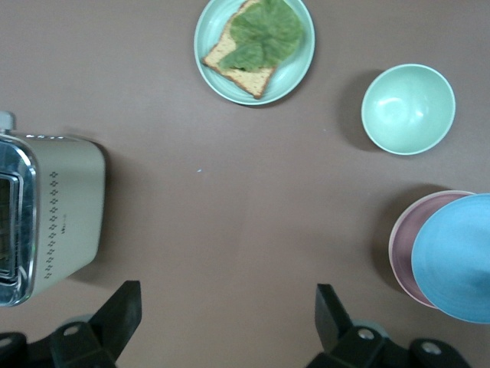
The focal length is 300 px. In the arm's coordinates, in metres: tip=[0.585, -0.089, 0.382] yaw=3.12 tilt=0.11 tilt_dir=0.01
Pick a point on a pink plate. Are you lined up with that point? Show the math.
Pink plate: at (407, 226)
Going straight down, the gripper lands at: (265, 201)
Gap right in the image ≈ 0.237 m
Gap up in the image ≈ -0.038 m
Image right, in the arm's axes = (cos(yaw), sin(yaw)) = (cos(3.12), sin(3.12)) = (-1.000, 0.022)
Image up, in the arm's axes = (-sin(yaw), cos(yaw)) = (-0.022, -1.000)
Move = gap right · image right + gap up · image up = 0.237 · (-1.000, 0.022) + (-0.038) · (-0.022, -1.000) = (-0.236, 0.043) m
Target = tip + move = (0.585, -0.089) + (-0.236, 0.043) = (0.349, -0.046) m
Length of the move = √((-0.236)² + 0.043²) = 0.240 m
Lined up (within 0.02 m)? 0.240 ≥ 0.02, so no
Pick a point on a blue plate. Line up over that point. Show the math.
Blue plate: at (452, 247)
Going straight down, the gripper lands at: (265, 201)
Gap right in the image ≈ 0.235 m
Gap up in the image ≈ -0.033 m
Image right, in the arm's axes = (cos(yaw), sin(yaw)) = (cos(3.12), sin(3.12)) = (-1.000, 0.022)
Image up, in the arm's axes = (-sin(yaw), cos(yaw)) = (-0.022, -1.000)
Move = gap right · image right + gap up · image up = 0.235 · (-1.000, 0.022) + (-0.033) · (-0.022, -1.000) = (-0.234, 0.038) m
Target = tip + move = (0.585, -0.089) + (-0.234, 0.038) = (0.351, -0.051) m
Length of the move = √((-0.234)² + 0.038²) = 0.237 m
Lined up already (within 0.02 m)? 0.237 ≥ 0.02, so no
